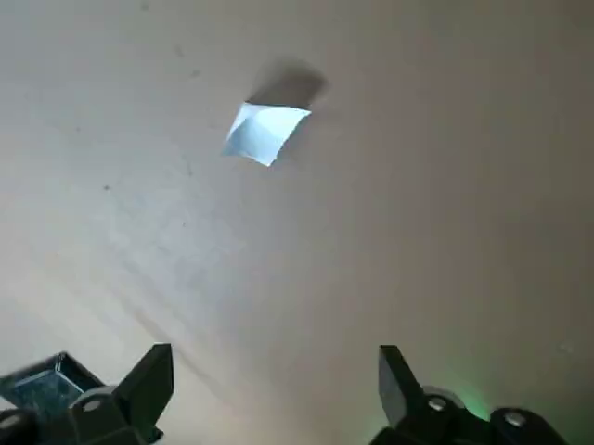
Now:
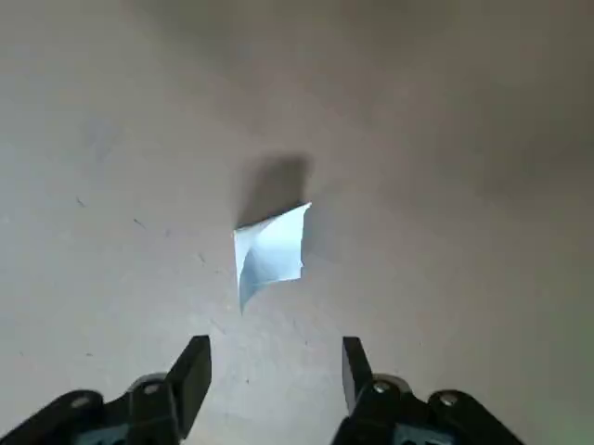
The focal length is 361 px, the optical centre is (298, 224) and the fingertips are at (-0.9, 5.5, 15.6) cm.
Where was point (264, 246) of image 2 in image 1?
[260, 122]
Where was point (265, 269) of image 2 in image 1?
[249, 143]
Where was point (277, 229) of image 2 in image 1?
[276, 115]
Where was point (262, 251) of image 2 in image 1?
[256, 125]
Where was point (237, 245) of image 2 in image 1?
[241, 111]
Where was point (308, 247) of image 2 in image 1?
[288, 148]
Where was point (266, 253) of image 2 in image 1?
[259, 129]
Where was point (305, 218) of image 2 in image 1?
[300, 123]
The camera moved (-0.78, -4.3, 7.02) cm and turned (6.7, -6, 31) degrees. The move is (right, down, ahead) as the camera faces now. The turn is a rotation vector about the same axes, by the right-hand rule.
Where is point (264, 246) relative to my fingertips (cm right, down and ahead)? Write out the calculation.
Match in image 1: (260, 122)
Lens distortion: small
Corrected for the turn = (260, 122) rotated by (-6.7, 6, -31) degrees = (262, 188)
Disparity in y = 188 - 246 = -58 px
Pixels from centre = 188 - 224 = -36 px
Depth = (focal length * move down - pixels from centre * move ahead) / disparity = (361 * (-4.3) - (-36) * 7.02) / (-58) = (-1552.3 - (-252.72)) / (-58) = -1299.58 / (-58) = 22.4 cm
Right of the camera = (x - centre x) * depth / focal length = (264 - 298) * 22.4 / 361 = -2.1 cm
Down from the camera = (y - centre y) * depth / focal length = (246 - 224) * 22.4 / 361 = 1.4 cm
From the fingertips = (right, down, depth) - fingertips = (-2.1, 1.4, 22.4) - (-0.9, 5.5, 15.6) = (-1.2, -4.1, 6.8) cm
Would closing now pinch that exact spot? no
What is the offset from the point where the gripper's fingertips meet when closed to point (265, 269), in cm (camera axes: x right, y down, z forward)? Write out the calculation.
Match in image 1: (249, 143)
Lens distortion: small
Corrected for the turn = (249, 143) rotated by (-6.7, 6, -31) degrees = (263, 211)
Disparity in y = 211 - 269 = -58 px
Pixels from centre = 211 - 224 = -13 px
Depth = (focal length * move down - pixels from centre * move ahead) / disparity = (361 * (-4.3) - (-13) * 7.02) / (-58) = (-1552.3 - (-91.26)) / (-58) = -1461.04 / (-58) = 25.2 cm
Right of the camera = (x - centre x) * depth / focal length = (265 - 298) * 25.2 / 361 = -2.3 cm
Down from the camera = (y - centre y) * depth / focal length = (269 - 224) * 25.2 / 361 = 3.1 cm
From the fingertips = (right, down, depth) - fingertips = (-2.3, 3.1, 25.2) - (-0.9, 5.5, 15.6) = (-1.4, -2.4, 9.6) cm
Would closing now pinch that exact spot? no
